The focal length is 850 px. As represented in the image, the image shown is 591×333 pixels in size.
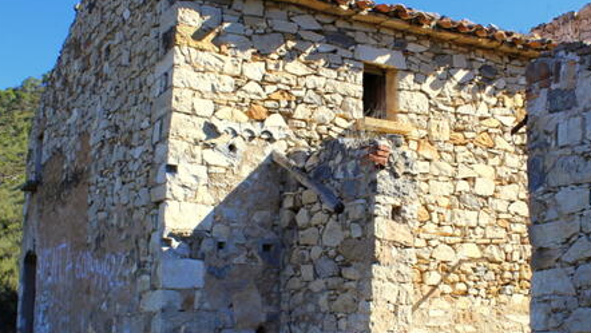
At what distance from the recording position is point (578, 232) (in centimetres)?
518

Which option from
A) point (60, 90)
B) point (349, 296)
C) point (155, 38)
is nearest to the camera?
point (349, 296)

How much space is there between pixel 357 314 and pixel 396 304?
0.39 metres

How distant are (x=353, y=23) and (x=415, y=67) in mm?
921

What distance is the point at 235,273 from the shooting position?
8409mm

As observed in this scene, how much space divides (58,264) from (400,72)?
4.99 m

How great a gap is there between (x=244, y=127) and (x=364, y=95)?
1.81 metres

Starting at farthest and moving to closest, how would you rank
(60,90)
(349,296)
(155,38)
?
(60,90) > (155,38) > (349,296)

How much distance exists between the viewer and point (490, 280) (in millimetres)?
9386

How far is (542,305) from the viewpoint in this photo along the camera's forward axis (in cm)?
534

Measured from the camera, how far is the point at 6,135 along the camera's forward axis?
101 ft

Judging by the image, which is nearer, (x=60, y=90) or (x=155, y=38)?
(x=155, y=38)

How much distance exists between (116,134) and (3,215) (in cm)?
1479

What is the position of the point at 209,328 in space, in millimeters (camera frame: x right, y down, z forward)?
(-821, 1547, 8165)

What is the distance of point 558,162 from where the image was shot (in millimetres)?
5365

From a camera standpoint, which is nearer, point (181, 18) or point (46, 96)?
point (181, 18)

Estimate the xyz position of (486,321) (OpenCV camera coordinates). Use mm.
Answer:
(2099, 1709, 9235)

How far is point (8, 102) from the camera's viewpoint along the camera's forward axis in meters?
33.8

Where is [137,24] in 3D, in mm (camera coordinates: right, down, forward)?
(-1771, -1590, 9613)

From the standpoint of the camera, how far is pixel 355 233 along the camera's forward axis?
7717mm

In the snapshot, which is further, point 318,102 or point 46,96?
point 46,96

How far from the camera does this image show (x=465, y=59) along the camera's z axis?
10.2m

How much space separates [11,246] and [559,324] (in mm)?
18027
